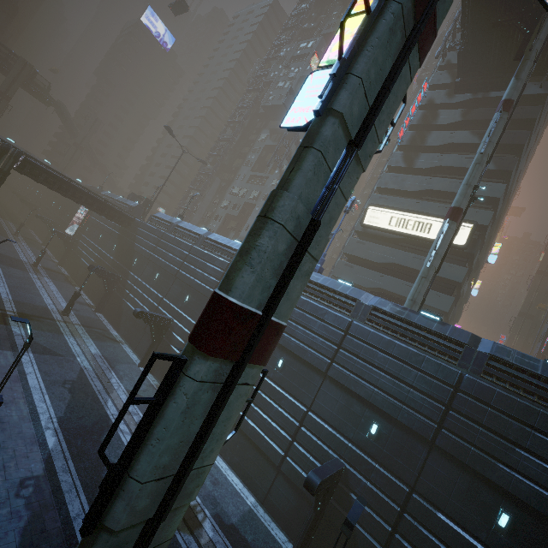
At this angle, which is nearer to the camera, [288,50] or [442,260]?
[442,260]

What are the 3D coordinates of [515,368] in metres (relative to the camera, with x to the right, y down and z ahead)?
(11.16, 4.36, 12.64)

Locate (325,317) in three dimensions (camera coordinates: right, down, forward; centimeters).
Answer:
(336, 280, 1777)

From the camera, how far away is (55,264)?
1683 inches

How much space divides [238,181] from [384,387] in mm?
45614

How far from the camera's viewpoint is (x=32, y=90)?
2311 inches

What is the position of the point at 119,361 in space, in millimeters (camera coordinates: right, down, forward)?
(-13238, 7517, 23469)

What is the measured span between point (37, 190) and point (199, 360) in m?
91.1

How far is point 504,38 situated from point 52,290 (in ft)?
171

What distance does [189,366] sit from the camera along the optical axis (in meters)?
5.16

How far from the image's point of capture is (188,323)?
78.9ft

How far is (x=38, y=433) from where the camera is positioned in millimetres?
12906

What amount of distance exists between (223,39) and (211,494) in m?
104

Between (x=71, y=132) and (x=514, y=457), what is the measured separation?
8985cm

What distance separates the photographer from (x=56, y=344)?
21031 mm

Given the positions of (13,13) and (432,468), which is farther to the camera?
(13,13)

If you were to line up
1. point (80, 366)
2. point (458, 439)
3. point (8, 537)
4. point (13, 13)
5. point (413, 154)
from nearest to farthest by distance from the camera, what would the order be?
point (8, 537), point (458, 439), point (80, 366), point (413, 154), point (13, 13)

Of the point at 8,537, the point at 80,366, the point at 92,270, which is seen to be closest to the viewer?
the point at 8,537

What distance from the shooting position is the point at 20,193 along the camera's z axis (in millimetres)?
78188

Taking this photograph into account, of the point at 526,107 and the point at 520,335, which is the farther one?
the point at 520,335

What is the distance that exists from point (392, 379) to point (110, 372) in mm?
20074

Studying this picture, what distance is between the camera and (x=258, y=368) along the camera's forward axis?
650cm

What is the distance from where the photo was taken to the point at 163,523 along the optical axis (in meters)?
5.84
